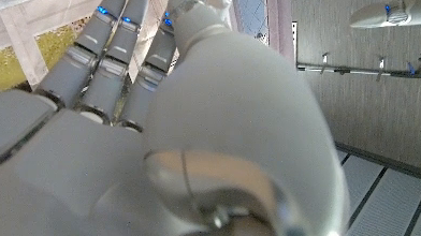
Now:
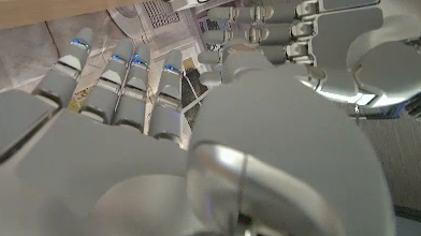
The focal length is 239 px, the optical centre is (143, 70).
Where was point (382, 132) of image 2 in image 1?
[403, 91]
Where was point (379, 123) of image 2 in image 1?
[402, 82]
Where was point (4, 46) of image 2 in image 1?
out of view
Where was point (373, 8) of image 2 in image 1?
out of view
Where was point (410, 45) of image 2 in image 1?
out of view
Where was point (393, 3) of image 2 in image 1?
out of view
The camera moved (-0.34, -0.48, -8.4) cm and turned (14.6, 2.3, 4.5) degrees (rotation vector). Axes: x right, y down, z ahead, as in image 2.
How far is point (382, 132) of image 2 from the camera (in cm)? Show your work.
Match in image 1: (403, 91)
Lens distortion: small, but non-square pixels can throw off triangulation
Estimated depth ≈ 149.8 cm
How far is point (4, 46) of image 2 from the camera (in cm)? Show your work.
Match in image 1: out of view, so can't triangulate
Estimated depth ≈ 50.3 cm
